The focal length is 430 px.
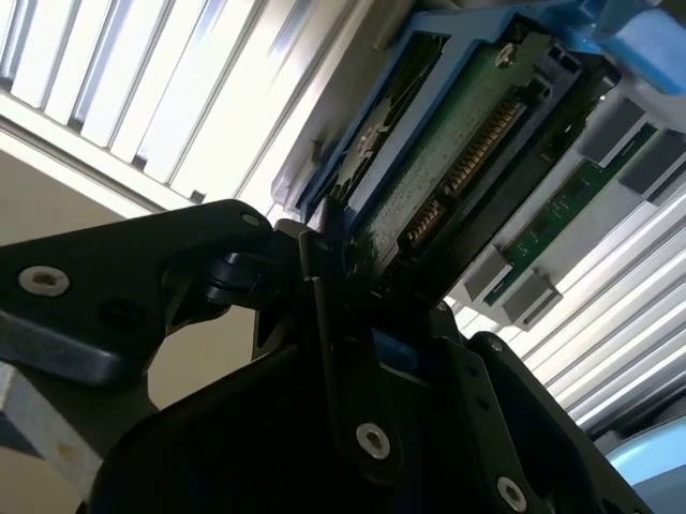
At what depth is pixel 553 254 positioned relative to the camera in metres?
0.283

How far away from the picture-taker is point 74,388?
0.210 ft

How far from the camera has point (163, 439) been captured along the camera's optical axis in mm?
60

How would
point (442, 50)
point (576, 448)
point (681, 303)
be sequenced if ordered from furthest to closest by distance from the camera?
point (681, 303), point (442, 50), point (576, 448)

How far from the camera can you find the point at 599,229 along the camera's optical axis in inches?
10.84

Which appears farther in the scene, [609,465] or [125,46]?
[125,46]

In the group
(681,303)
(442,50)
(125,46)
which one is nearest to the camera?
(442,50)

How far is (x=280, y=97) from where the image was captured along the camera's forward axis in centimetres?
25.1

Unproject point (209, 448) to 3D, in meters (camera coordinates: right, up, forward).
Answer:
(-0.019, -0.029, 0.062)

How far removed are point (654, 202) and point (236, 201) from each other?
245 mm

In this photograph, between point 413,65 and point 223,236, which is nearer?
point 223,236

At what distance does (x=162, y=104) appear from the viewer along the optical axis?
25.6cm

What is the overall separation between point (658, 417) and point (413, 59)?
0.377 m

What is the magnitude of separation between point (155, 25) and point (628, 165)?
0.282 metres

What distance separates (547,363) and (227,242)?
0.329m

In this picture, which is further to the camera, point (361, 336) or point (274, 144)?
point (274, 144)

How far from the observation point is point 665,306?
0.313 metres

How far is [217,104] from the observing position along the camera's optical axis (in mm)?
255

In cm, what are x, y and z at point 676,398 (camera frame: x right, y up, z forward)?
(29.1, -12.5, 36.5)

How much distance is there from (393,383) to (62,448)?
61 mm

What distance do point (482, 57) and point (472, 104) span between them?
1.6 cm

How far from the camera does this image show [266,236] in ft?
0.368

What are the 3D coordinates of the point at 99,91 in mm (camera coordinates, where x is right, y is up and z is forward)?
(-146, 99, 254)
